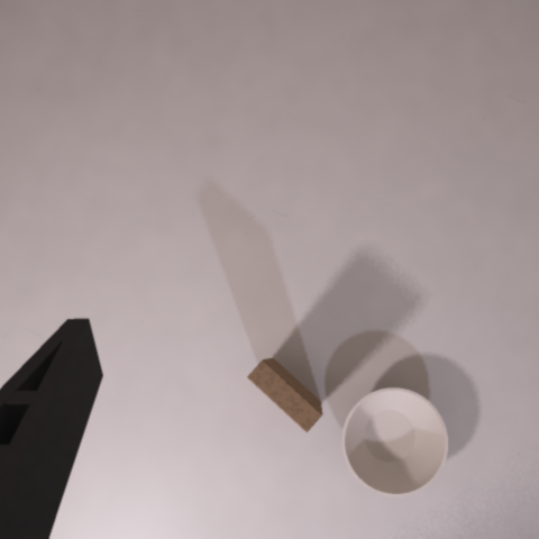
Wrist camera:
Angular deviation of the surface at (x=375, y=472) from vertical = 38°
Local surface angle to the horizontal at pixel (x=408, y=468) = 49°
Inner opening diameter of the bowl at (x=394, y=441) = 9.1 centimeters
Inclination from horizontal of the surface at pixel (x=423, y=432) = 48°
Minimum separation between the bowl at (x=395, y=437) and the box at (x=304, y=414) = 2.5 centimeters
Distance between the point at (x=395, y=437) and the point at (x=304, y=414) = 14.5 centimeters
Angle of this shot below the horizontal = 81°
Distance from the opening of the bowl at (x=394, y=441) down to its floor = 3.6 centimeters
